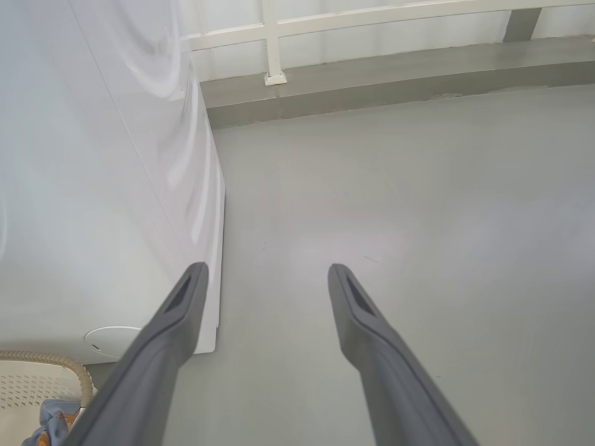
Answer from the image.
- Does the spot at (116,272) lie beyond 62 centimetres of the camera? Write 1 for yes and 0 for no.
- 0
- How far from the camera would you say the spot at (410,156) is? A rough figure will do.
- I'd say 78 centimetres.
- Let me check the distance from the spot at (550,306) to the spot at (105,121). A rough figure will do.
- I'd say 61 centimetres.
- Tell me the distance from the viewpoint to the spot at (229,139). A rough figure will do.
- The camera is 89 centimetres from the spot at (229,139).
